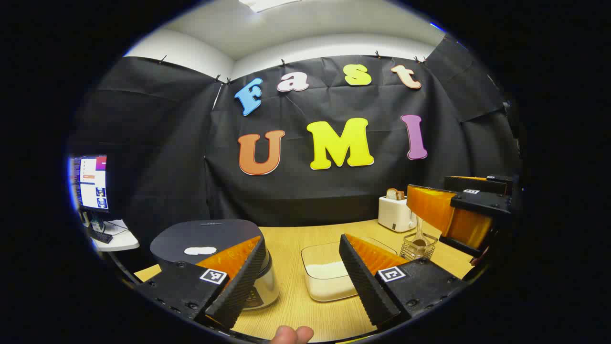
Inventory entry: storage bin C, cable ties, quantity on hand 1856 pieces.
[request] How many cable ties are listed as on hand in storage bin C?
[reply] The entry lists 1856 pieces on hand.
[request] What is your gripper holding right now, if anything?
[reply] Nothing, it's empty.
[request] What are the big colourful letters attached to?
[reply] The colourful letters are on a black curtain hanging behind the table.
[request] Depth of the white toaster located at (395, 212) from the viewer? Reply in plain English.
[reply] Around 20in.
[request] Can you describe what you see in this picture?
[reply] Through a round fisheye view, I see open gripper jaws over a wooden table with a clear container, a dark rounded appliance and a white toaster, in front of a black curtain with colourful letters spelling 'Fast UMI'.
